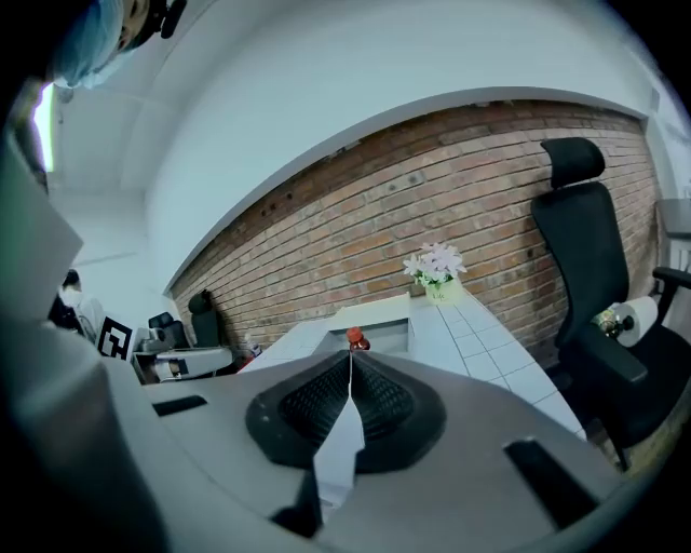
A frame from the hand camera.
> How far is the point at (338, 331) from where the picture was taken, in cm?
47.1 centimeters, roughly.
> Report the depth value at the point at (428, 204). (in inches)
Its depth is about 21.9 inches.
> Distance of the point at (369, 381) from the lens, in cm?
It's 7.7 centimeters away.
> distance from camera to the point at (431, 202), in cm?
Depth: 55.0 centimeters.
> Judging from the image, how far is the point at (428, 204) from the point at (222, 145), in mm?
Around 1120 millimeters, point to point.
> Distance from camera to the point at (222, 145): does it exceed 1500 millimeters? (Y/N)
N
